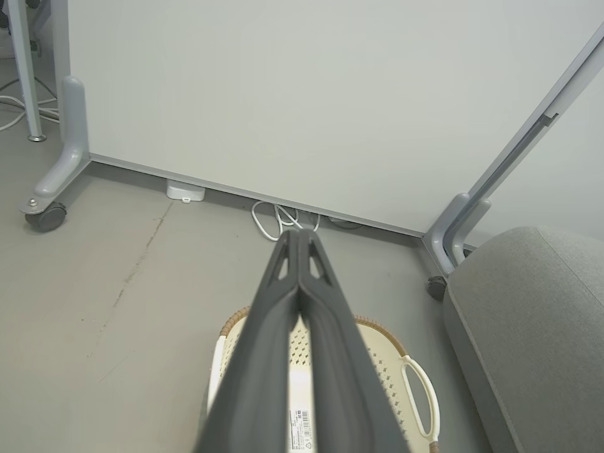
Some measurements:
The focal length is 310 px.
estimated 3D distance, the surface at x=171, y=25 to the surface at x=433, y=309 (cm)	85.9
the surface at x=433, y=309 vs the surface at x=312, y=109 farther	surface at x=433, y=309
the surface at x=550, y=141 / the surface at x=475, y=167 distance (cm)	18.2
spatial distance the surface at x=112, y=75 to the surface at x=448, y=358 (cm)	92.9
camera range to the surface at x=448, y=358 (cm)	69.4
proximity winner the surface at x=475, y=167 vs the surface at x=112, y=75	surface at x=112, y=75
the surface at x=550, y=141 depth (cm)	71.8
